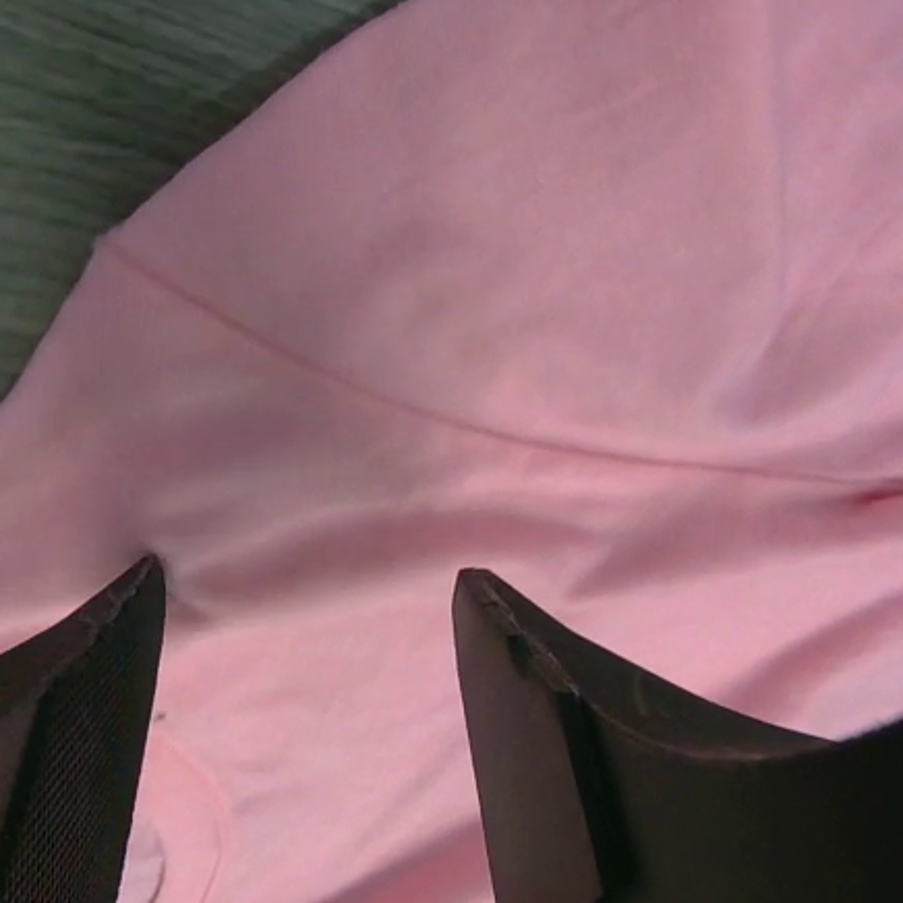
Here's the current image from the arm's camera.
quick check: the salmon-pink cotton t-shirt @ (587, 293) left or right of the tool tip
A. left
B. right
B
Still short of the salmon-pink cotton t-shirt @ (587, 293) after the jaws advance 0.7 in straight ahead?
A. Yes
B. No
A
